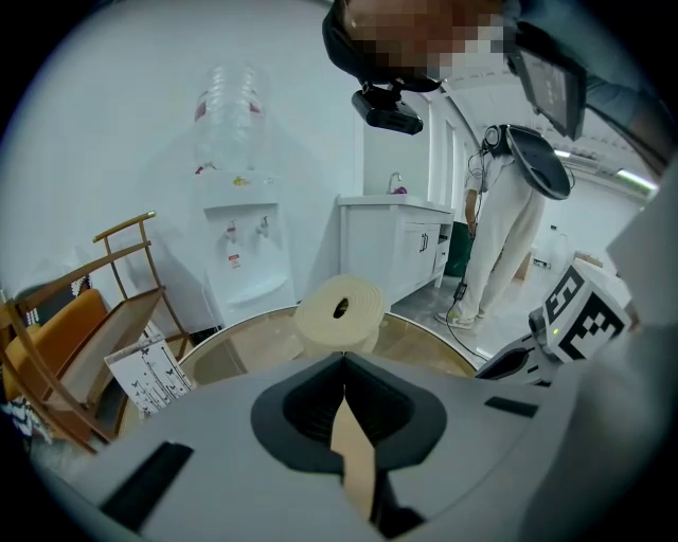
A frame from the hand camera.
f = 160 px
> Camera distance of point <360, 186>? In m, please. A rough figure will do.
1.13
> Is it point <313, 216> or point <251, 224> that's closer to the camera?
point <251, 224>
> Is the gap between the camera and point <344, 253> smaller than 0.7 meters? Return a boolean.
false
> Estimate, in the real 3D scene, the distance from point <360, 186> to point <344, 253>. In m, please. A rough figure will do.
0.53
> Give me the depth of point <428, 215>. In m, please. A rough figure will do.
0.93
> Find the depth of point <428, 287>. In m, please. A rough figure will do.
1.56
